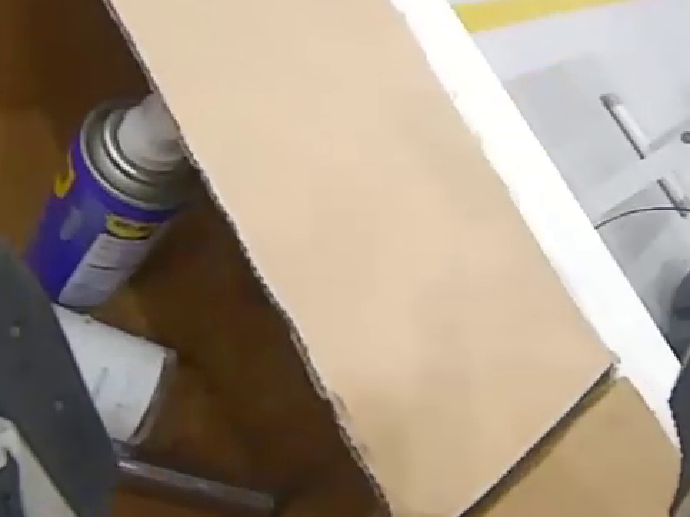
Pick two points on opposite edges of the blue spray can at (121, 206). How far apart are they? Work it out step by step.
True size ≈ 4.1 cm
Endpoints: (59, 175), (165, 228)
Size in pixels = sqrt((165 - 59)^2 + (228 - 175)^2) = 119 px
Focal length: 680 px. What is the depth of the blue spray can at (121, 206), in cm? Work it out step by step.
Distance = focal length * true size / size in pixels = 680 * 4.1 / 119 = 23.4 cm
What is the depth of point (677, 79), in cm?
289.0
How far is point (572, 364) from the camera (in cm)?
22.1
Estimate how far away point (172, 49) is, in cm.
18.1
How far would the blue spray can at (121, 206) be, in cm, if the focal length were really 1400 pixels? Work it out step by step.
Distance = focal length * true size / size in pixels = 1400 * 4.1 / 119 = 48.2 cm
